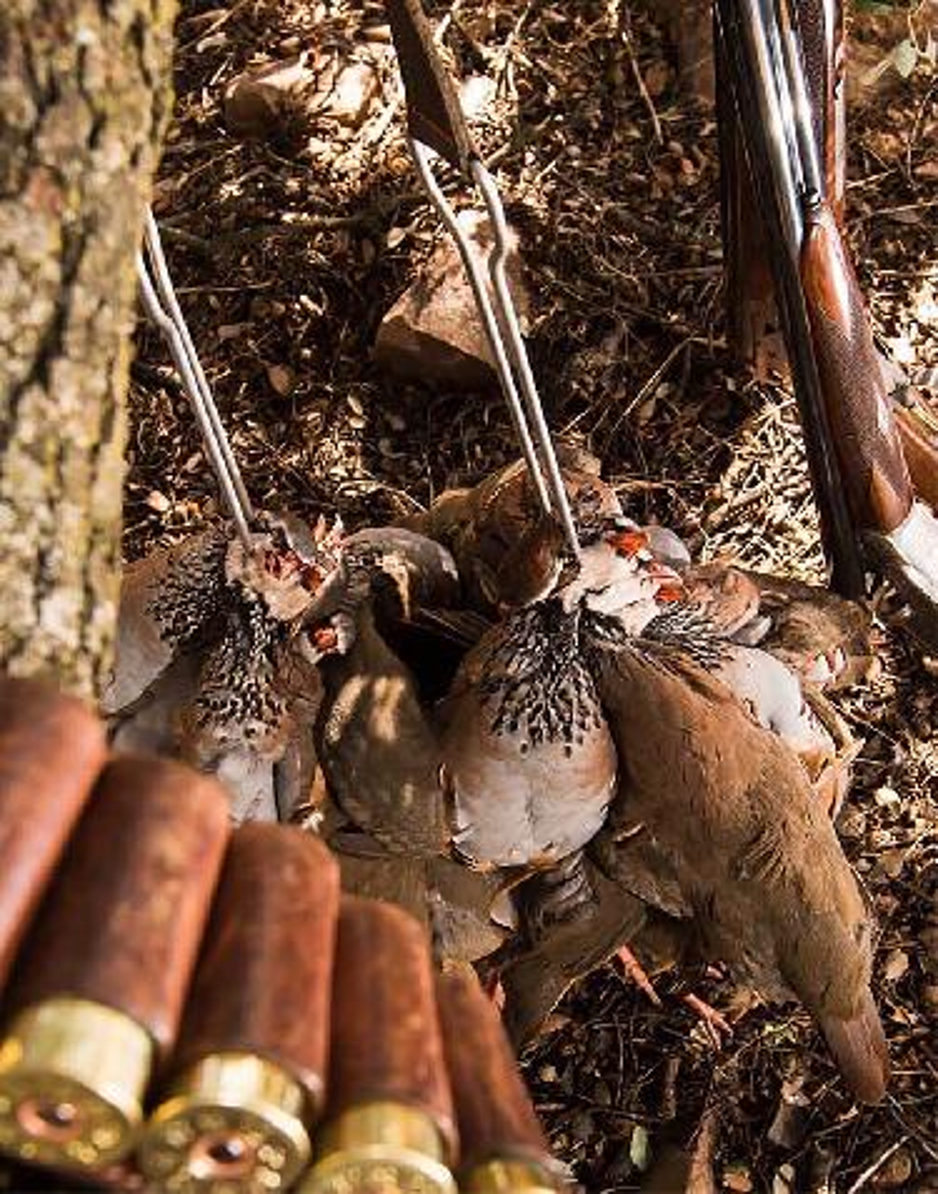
What's the range from the camera to the shotgun shell at (253, 1025) in cm? Just the number.
Answer:
33.2
What's the range from the camera to point (33, 351) in cm? Just the number.
Answer:
36.3
What's the range from the camera to point (28, 319) in cm? Just the number.
Answer:
36.0
What's the range from the camera to point (31, 529) in cm? Just the number.
Answer:
36.8
What's the range from the camera to point (46, 657) in cm? Just the number.
Answer:
37.2
